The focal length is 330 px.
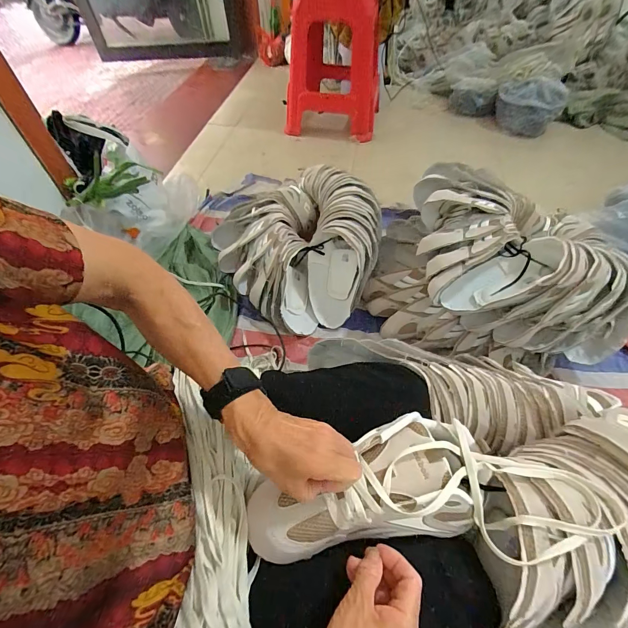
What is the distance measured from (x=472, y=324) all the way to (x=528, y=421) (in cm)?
26.8

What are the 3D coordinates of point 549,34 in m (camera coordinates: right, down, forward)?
(1.281, -1.521, 1.803)

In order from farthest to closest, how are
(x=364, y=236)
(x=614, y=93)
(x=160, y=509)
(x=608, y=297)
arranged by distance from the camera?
(x=614, y=93)
(x=364, y=236)
(x=608, y=297)
(x=160, y=509)

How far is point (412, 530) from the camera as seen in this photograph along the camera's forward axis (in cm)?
34.0

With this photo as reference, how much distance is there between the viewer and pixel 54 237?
23.9 centimetres

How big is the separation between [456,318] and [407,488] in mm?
485

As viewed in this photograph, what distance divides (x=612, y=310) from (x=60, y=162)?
49.89 inches

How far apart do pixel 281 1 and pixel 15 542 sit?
97.11 inches

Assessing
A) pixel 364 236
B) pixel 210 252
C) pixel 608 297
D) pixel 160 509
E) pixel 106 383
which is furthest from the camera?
pixel 210 252

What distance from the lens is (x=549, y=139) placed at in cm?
143.5

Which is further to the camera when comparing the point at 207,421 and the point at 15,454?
the point at 207,421

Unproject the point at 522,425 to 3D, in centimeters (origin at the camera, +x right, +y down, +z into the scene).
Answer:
(30.7, 16.3, 48.5)

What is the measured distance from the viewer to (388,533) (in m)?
0.34

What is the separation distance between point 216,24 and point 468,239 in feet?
6.52

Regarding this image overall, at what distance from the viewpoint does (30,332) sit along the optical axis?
20.5 cm

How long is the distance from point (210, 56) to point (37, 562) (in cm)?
247.5

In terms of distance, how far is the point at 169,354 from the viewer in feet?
1.03

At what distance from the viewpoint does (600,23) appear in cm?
145.5

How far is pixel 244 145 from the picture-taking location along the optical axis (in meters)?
1.38

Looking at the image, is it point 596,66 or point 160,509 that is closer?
point 160,509

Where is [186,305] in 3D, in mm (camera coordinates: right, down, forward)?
(-124, -8, 322)

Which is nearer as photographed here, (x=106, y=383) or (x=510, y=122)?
(x=106, y=383)

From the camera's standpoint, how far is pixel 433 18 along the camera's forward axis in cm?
194.1
